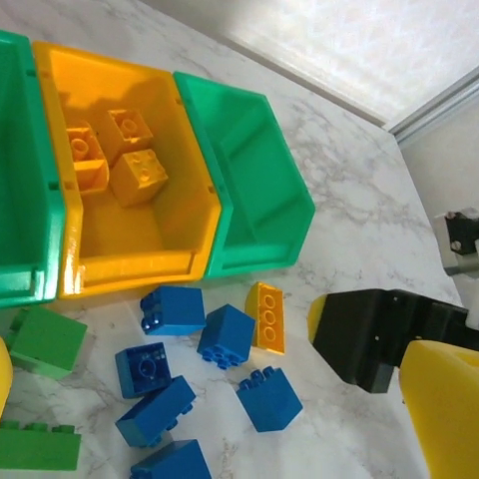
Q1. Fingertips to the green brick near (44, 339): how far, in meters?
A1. Looks like 0.178 m.

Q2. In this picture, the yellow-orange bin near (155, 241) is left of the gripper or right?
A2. Confirmed: left.

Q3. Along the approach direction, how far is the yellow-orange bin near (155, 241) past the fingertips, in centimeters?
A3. Approximately 23.6 cm.

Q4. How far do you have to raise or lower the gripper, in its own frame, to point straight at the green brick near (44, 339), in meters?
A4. The up/down move of the end effector in its own frame that lines it up with the green brick near (44, 339) is 0.100 m down.

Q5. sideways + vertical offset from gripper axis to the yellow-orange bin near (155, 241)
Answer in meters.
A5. Move the gripper 0.047 m left and 0.104 m down.

